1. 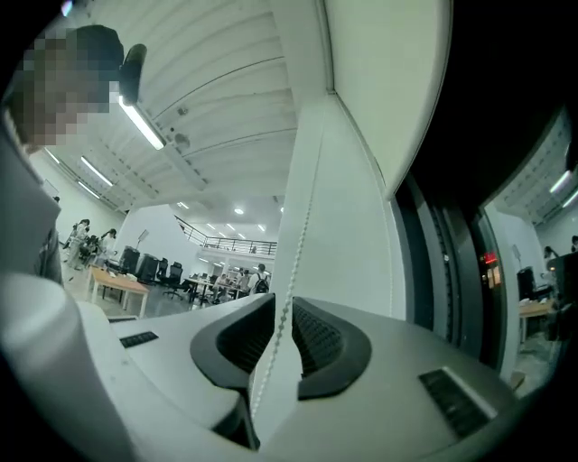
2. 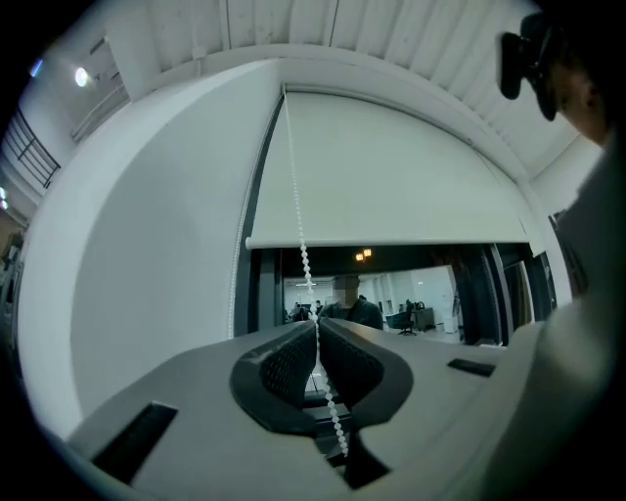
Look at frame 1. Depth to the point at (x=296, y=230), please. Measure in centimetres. Maybe 27.3 cm.
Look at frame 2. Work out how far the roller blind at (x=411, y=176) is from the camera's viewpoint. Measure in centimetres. It's 35.8 cm away.
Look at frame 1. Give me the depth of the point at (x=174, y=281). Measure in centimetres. Estimated at 321.2 cm.
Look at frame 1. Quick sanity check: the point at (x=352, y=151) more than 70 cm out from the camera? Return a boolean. False
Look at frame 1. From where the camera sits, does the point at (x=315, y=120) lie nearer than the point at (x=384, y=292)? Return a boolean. False
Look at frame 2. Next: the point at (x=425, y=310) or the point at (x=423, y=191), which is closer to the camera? The point at (x=423, y=191) is closer to the camera.
